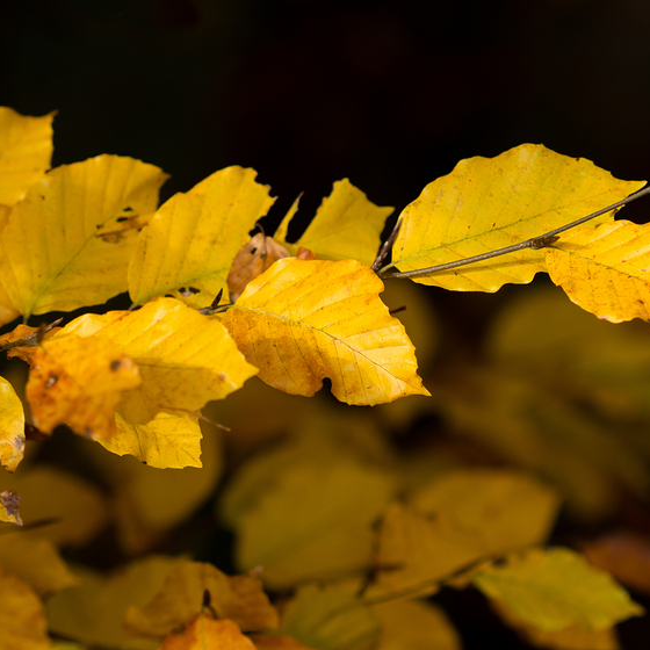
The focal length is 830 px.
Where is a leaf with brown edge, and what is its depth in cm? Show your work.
Location: (325, 332)
Endpoints: (242, 295), (427, 392)
Size in pixels = √((427 − 242)² + (392 − 295)²) = 209 px
True size ≈ 5.3 cm
Distance = focal length × true size / size in pixels = 830 × 5.3 / 209 = 21.0 cm
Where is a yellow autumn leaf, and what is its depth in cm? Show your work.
Location: (500, 214)
Endpoints: (394, 258), (640, 181)
Size in pixels = √((640 − 394)² + (258 − 181)²) = 258 px
True size ≈ 6.8 cm
Distance = focal length × true size / size in pixels = 830 × 6.8 / 258 = 21.9 cm
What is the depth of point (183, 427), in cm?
22.1
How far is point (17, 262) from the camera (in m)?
0.232
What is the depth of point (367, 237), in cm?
24.6
